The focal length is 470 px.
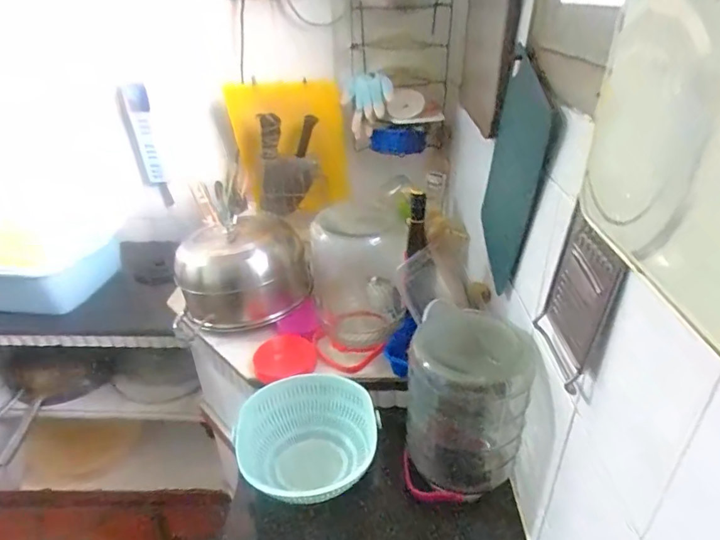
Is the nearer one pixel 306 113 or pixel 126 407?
pixel 306 113

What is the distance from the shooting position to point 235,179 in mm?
1171

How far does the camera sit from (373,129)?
1.191 meters

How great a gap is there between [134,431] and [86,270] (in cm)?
67.8

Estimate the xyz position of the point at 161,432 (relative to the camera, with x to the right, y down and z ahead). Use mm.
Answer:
(-652, 533, 1545)

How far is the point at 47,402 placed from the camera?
4.463 feet

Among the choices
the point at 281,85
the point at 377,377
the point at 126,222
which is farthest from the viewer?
the point at 126,222

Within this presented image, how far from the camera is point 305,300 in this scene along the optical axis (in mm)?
996

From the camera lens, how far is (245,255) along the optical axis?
0.952 meters

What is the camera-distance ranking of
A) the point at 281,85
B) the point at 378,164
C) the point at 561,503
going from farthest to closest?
the point at 378,164 → the point at 281,85 → the point at 561,503

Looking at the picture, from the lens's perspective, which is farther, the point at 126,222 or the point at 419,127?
the point at 126,222

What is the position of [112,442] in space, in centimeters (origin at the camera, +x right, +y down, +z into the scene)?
(-80.9, 56.4, 154.1)

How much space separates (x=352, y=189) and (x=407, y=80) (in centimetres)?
32.5

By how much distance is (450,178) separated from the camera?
1.335m

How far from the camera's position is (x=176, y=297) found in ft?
3.619

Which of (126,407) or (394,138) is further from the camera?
(126,407)

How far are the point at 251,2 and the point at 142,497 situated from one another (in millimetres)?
1524

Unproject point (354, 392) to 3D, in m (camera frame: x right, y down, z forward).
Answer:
(-0.011, 0.218, 0.839)

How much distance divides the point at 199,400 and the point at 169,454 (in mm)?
357

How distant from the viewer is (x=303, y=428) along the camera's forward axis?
850mm

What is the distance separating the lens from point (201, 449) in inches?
60.35

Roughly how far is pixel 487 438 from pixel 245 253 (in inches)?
22.66

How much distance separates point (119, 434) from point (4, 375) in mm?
387
